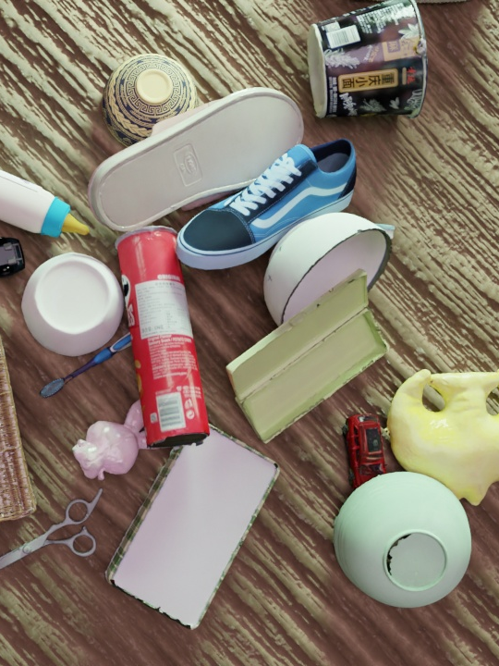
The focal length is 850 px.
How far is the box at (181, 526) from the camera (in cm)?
92.7
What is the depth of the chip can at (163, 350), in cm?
91.1
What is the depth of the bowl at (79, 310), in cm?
93.2
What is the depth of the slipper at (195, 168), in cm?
95.1
